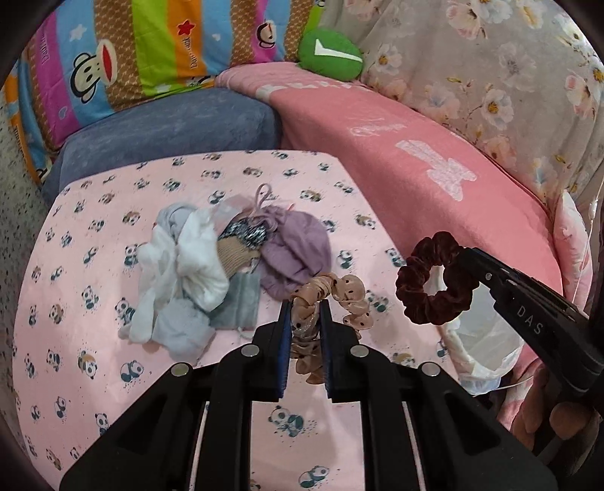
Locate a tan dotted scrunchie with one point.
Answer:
(347, 291)

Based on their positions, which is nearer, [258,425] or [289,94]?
[258,425]

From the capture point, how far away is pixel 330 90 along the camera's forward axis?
0.727m

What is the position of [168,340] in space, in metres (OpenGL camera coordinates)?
(-0.124, -0.083, -0.169)

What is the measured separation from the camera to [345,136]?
517mm

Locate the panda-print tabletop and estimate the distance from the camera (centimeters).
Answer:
[148, 372], 17.5 centimeters

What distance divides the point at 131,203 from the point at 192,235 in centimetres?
21.4

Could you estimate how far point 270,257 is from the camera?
10.12 inches

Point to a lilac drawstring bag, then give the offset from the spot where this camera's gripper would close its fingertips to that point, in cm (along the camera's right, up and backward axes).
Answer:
(298, 253), offset (-0.9, 2.8, -12.0)

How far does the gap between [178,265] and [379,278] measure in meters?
0.249

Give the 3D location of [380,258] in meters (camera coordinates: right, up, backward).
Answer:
(0.108, -0.016, -0.331)

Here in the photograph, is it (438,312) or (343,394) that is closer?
(343,394)

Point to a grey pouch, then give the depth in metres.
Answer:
[238, 306], 0.237 metres

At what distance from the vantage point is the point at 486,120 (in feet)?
2.142

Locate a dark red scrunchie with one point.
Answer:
[434, 291]

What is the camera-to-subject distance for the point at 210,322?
0.224m

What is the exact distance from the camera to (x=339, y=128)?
525 millimetres

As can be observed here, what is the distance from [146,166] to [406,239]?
0.591 meters

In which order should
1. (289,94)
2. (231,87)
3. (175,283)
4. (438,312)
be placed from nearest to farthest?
(438,312) < (175,283) < (289,94) < (231,87)

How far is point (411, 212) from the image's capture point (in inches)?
18.71

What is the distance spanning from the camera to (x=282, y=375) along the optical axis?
2.79 inches
